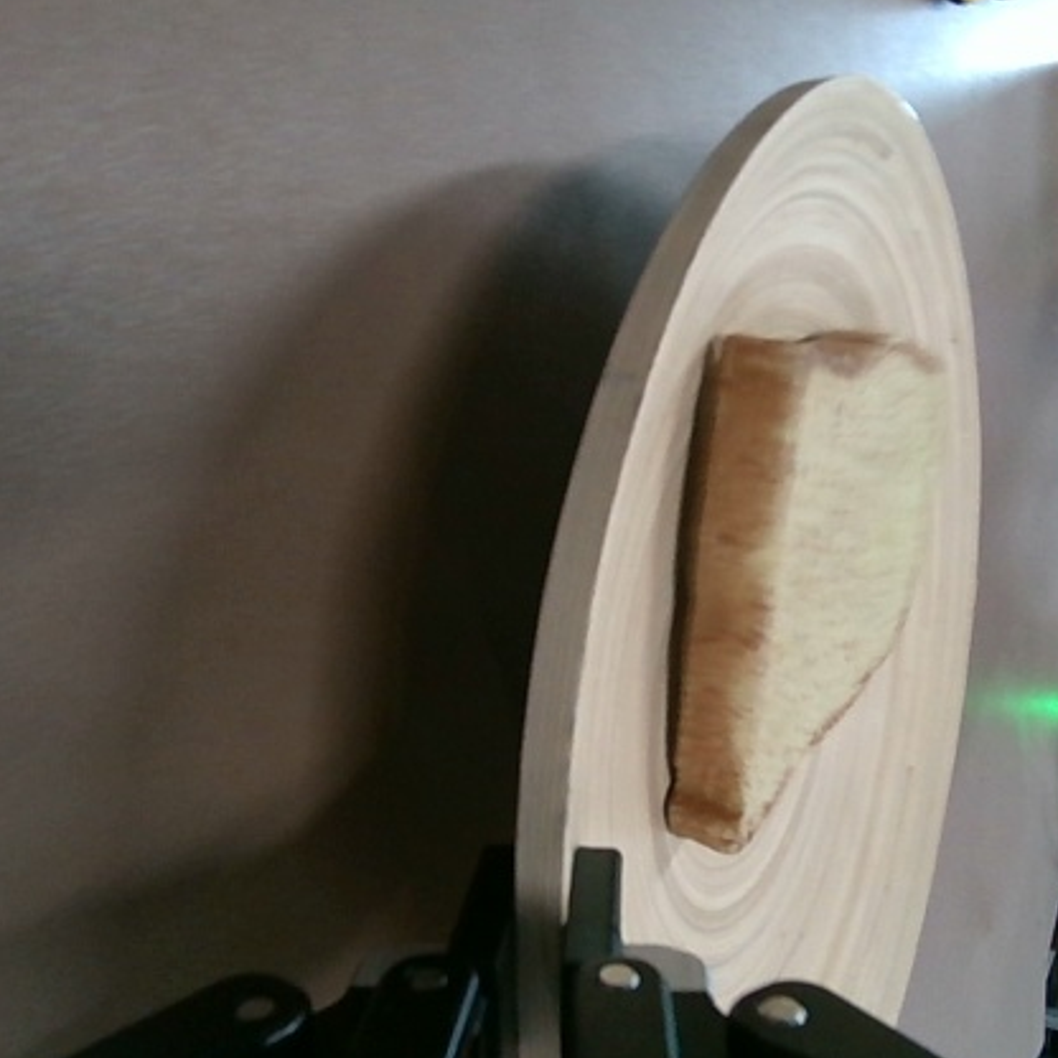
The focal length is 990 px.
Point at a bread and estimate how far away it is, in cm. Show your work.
Position in the image: (817, 446)
Endpoints: (767, 810), (832, 334)
Apparent span = sqrt((832 - 767)^2 + (810 - 334)^2) = 480 px
Physical span: about 10.5 cm
Distance = focal length * physical span / apparent span = 990 * 10.5 / 480 = 21.7 cm
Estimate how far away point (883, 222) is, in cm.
26.3
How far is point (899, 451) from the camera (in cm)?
24.9
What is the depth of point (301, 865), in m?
0.168
